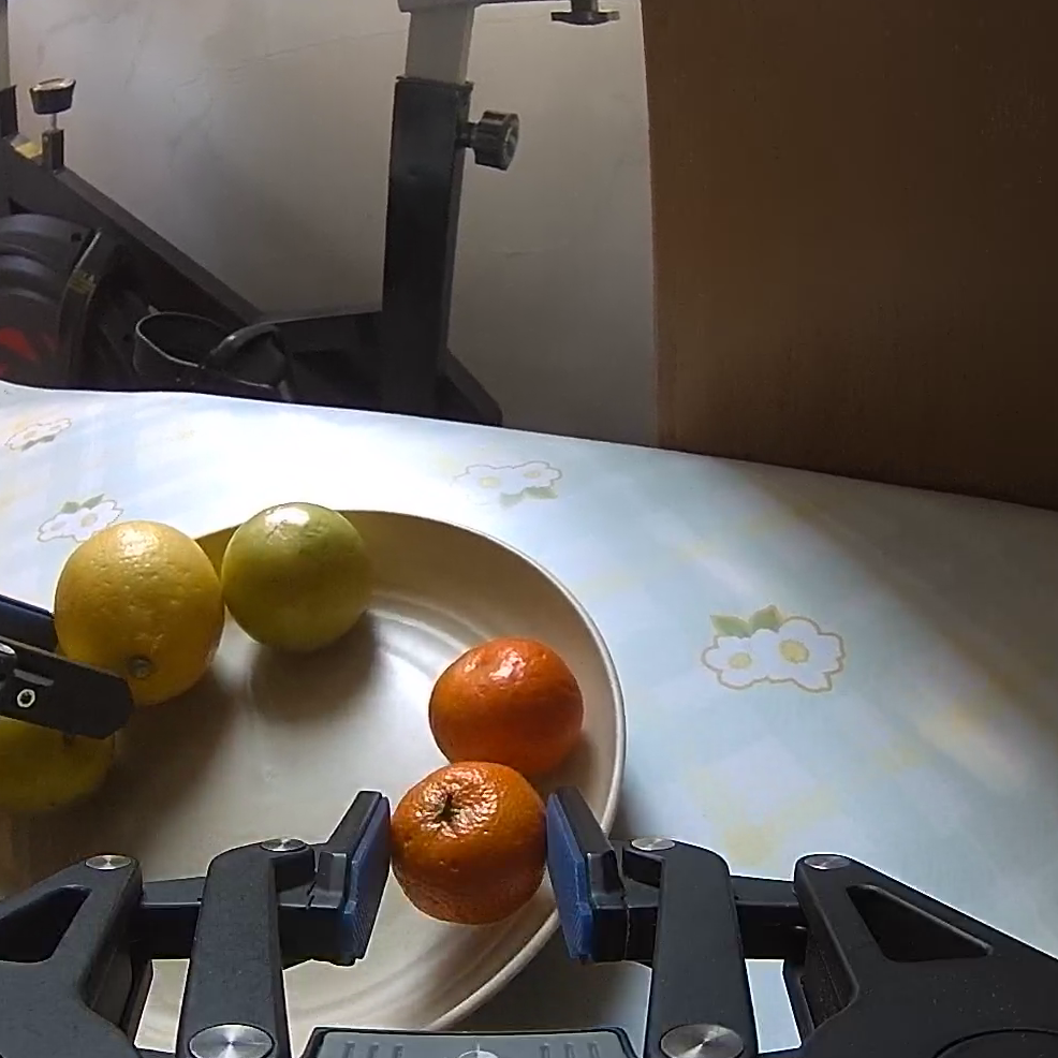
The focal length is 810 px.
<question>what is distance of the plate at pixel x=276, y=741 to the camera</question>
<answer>233 mm</answer>
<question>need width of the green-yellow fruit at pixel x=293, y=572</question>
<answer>47 mm</answer>
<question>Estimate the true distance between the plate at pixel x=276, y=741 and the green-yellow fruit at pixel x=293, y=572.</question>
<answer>51 mm</answer>
